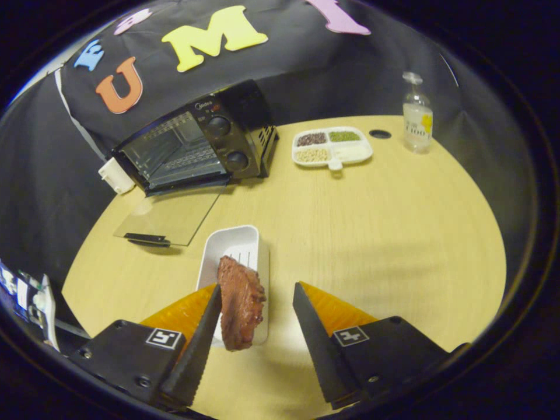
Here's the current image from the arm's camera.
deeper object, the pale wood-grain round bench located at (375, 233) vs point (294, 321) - The pale wood-grain round bench located at (375, 233)
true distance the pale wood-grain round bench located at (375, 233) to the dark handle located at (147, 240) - 35.4 centimetres
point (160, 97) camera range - 50.2 centimetres
